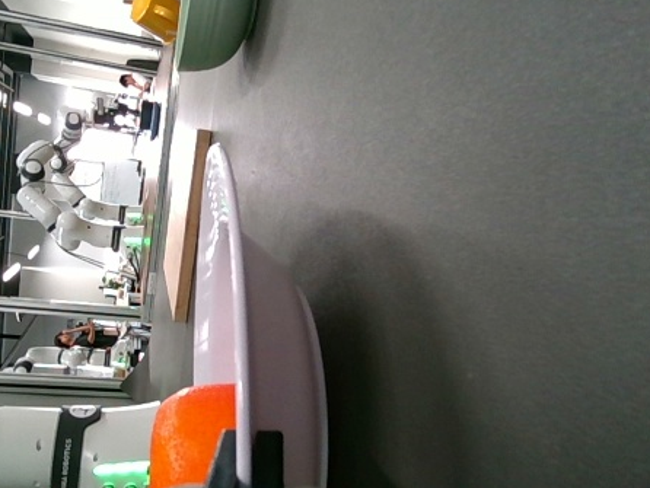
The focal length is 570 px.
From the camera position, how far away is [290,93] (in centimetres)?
33.0

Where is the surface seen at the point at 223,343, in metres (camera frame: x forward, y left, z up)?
(0.291, 0.053, -0.052)

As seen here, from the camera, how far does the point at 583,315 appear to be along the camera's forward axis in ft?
0.355

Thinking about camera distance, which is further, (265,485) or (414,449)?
(414,449)

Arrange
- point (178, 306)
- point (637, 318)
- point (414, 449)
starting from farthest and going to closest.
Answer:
point (178, 306) > point (414, 449) > point (637, 318)

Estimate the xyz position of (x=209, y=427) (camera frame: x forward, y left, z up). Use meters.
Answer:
(0.196, 0.041, -0.066)

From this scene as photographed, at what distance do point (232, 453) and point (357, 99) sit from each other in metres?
0.147

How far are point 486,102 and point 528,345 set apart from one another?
0.206ft

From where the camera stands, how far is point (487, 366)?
132 millimetres

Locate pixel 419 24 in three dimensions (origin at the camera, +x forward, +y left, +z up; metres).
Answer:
(0.187, -0.030, 0.071)

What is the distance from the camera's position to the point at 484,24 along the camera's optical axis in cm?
15.2

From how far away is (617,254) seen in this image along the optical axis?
0.339 ft

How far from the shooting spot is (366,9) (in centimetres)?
23.2

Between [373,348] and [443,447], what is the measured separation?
0.049 m

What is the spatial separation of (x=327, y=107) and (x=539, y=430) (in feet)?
0.612

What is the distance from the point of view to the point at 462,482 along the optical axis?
135 millimetres

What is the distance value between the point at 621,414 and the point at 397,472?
0.267ft

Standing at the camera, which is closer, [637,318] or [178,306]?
[637,318]

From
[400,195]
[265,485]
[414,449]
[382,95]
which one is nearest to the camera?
[265,485]

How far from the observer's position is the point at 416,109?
182 mm

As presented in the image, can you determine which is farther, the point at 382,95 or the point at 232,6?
the point at 232,6

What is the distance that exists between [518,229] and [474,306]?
0.074 feet

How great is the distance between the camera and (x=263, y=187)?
1.228 feet
